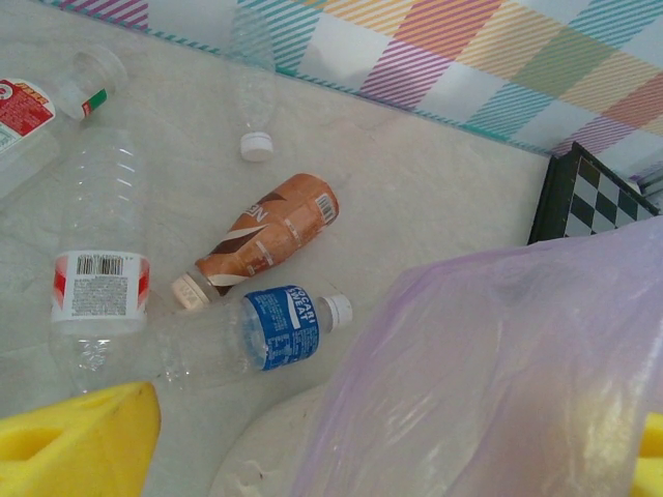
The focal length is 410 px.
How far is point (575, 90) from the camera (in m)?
0.546
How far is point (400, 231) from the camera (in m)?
0.471
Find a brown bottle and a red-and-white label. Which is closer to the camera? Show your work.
Brown bottle: pixel (291, 214), depth ~ 35.4 cm
Red-and-white label: pixel (97, 284), depth ~ 27.5 cm
Compare the depths: 27.5 < 35.4
Closer: red-and-white label
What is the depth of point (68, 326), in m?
0.265
